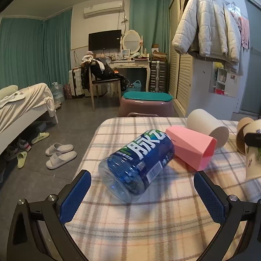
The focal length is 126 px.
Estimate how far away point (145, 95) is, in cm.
75.8
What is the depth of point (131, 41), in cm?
201.0
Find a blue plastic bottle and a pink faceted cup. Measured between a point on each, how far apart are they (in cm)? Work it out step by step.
Blue plastic bottle: at (138, 163), depth ≈ 14.5 cm
Pink faceted cup: at (192, 147), depth ≈ 19.4 cm
Difference in the image plane ≈ 8.6 cm
Depth difference = 19.4 - 14.5 = 4.9 cm
Distance = √(difference in the image plane² + depth difference²) = √(8.6² + 4.9²) = 9.9 cm
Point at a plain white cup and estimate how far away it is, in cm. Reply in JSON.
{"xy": [208, 126], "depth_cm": 23.2}
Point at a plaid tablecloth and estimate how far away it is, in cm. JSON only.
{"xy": [157, 224], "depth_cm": 13.3}
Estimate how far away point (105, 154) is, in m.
0.245
